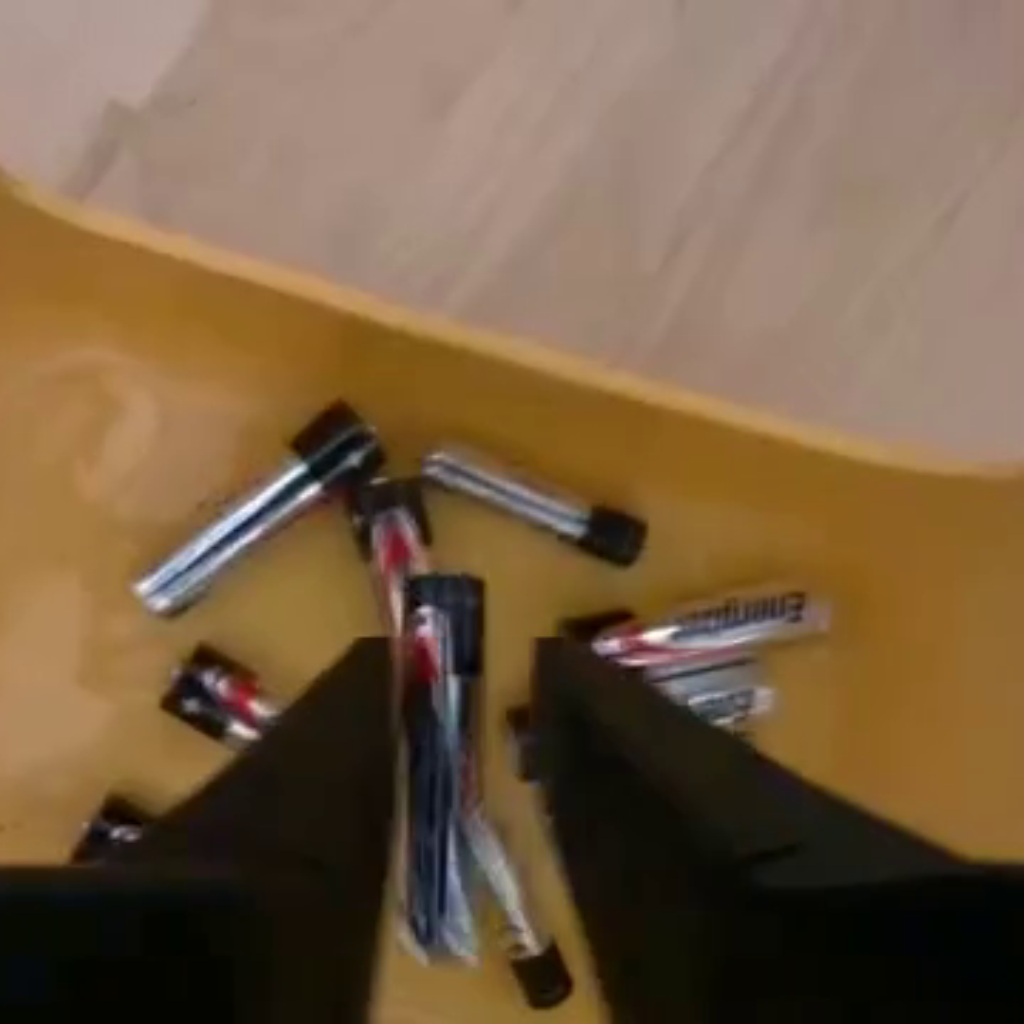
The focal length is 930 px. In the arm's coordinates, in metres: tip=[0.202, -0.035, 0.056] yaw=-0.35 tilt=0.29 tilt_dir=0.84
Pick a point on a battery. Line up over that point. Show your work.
Battery: pixel (439, 851)
Where the gripper would land: (463, 684)
Gap right in the picture ≈ -0.004 m
Gap up in the picture ≈ -0.018 m
Picture right, in the arm's axes = (cos(yaw), sin(yaw)) = (cos(-0.35), sin(-0.35)) = (0.939, -0.343)
Picture up, in the arm's axes = (-sin(yaw), cos(yaw)) = (0.343, 0.939)
Move = gap right × picture right + gap up × picture up = -0.004 × (0.939, -0.343) + (-0.018) × (0.343, 0.939) = (-0.010, -0.016) m
Target = tip + move = (0.202, -0.035) + (-0.010, -0.016) = (0.192, -0.051) m
Length of the move = √((-0.010)² + (-0.016)²) = 0.019 m
Lined up before the move (within 0.02 m)? 0.019 < 0.02, so yes
